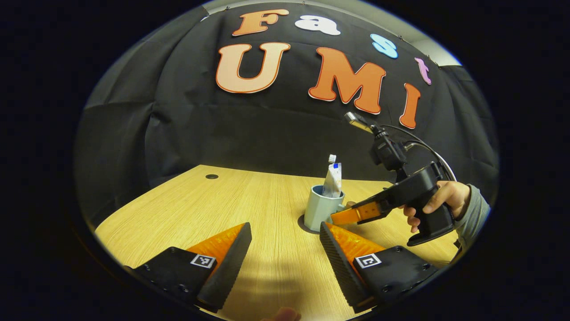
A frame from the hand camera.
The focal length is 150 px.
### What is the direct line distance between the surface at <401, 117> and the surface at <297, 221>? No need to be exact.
Roughly 0.82 m

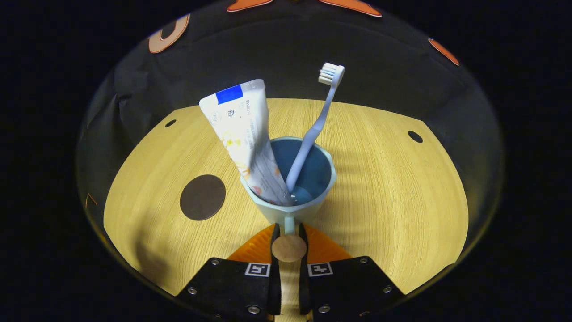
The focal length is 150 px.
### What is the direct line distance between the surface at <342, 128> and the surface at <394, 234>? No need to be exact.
Roughly 0.26 m

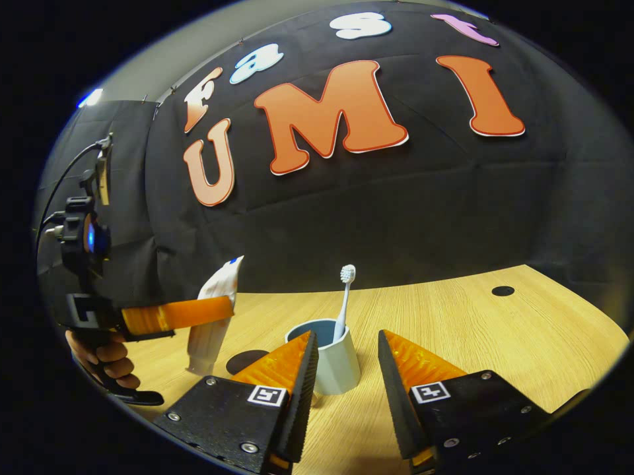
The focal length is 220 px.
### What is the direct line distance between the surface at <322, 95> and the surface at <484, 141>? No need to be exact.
Roughly 0.42 m

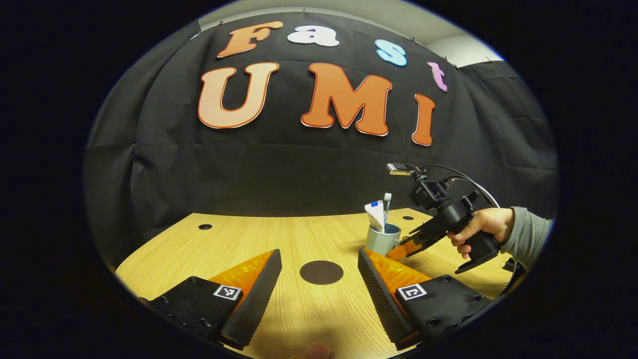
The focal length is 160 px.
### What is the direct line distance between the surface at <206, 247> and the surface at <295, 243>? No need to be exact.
Roughly 0.28 m

